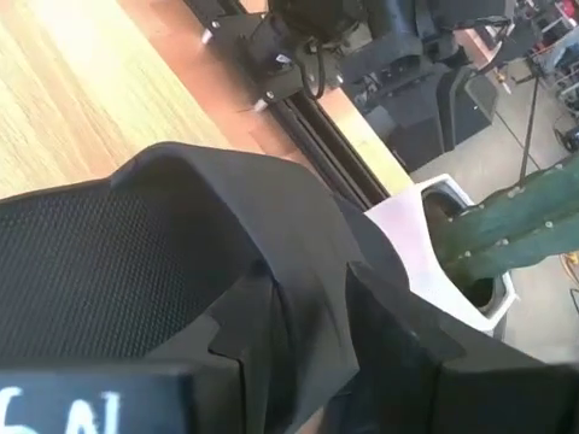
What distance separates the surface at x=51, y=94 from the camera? Approximately 6.1 inches
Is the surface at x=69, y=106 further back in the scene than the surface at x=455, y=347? Yes
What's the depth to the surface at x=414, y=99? Approximately 13.3 inches
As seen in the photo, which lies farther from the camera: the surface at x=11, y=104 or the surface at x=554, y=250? The surface at x=554, y=250
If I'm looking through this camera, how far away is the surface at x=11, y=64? Approximately 5.9 inches
